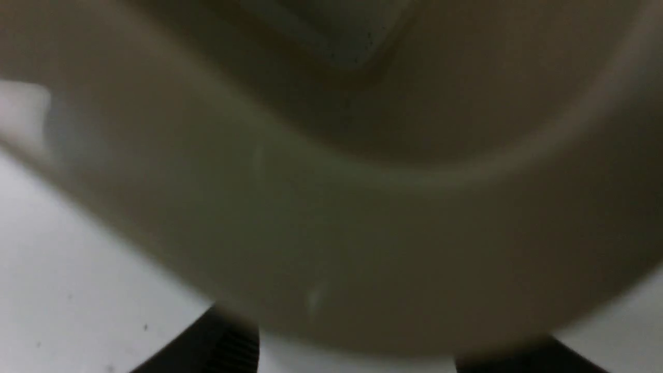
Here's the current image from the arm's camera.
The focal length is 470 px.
Q: Estimate the depth separation of the point at 167,296 relative to the point at 527,338. In inches, please.
A: 1.6
Q: Tell me the distance from the viewpoint to the point at 356,31. In inches, please.
A: 5.1
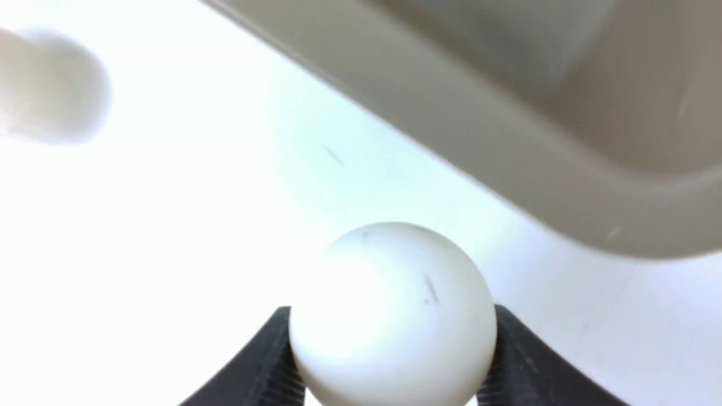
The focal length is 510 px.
Q: Tell me the distance from the viewpoint to the point at 152,77. In inches, please.
A: 7.0
